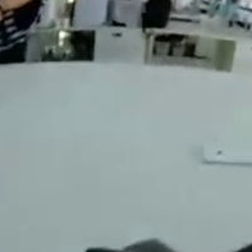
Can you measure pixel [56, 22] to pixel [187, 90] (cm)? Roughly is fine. Around 190cm.
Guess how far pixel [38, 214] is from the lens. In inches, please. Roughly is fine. Around 13in.
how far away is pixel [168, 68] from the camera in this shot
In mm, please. Around 968mm.
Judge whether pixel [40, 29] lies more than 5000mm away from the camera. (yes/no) No.
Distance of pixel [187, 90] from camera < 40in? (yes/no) Yes.
